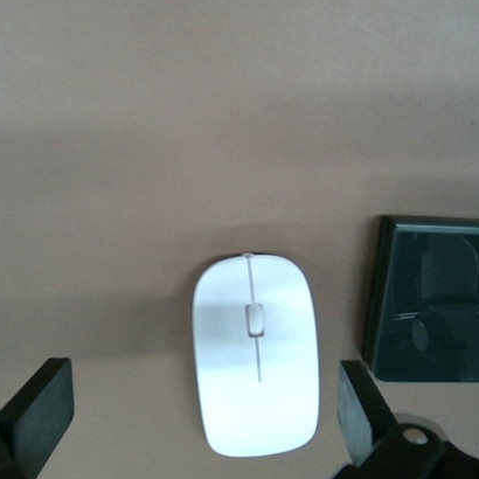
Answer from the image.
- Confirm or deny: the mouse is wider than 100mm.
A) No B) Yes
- A
